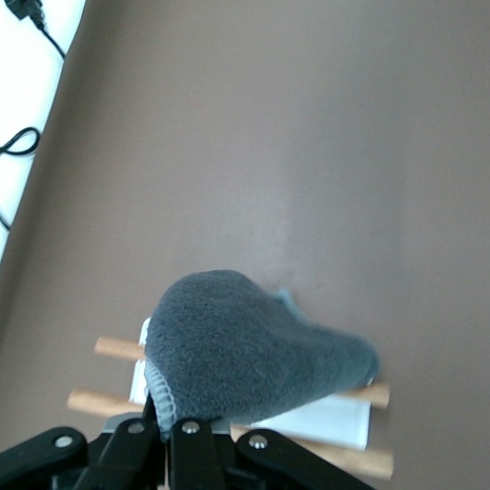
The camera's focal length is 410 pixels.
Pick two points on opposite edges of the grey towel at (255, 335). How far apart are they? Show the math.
True size ≈ 6.4 cm
Edges: (245, 276), (270, 417)
Size in pixels = √((270 − 245)² + (417 − 276)²) = 143 px
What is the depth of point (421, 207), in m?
0.402
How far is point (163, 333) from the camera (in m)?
0.151
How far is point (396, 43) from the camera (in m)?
0.444
